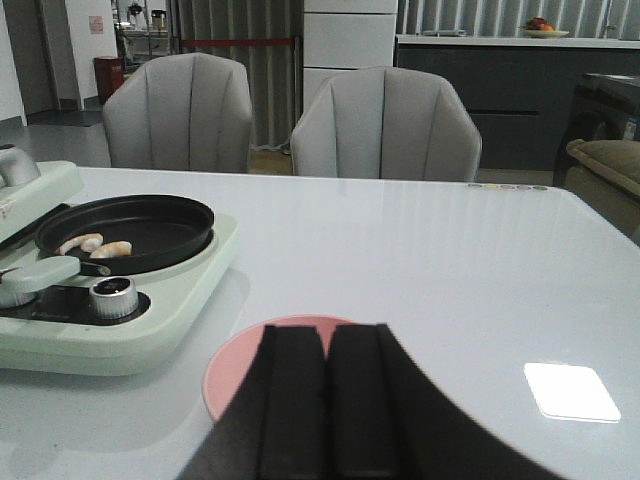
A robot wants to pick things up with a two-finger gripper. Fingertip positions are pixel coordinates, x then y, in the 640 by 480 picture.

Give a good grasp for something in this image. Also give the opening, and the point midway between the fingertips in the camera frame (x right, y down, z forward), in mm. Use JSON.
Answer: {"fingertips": [[75, 310], [151, 297]], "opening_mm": 55, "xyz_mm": [-157, 58, 384]}

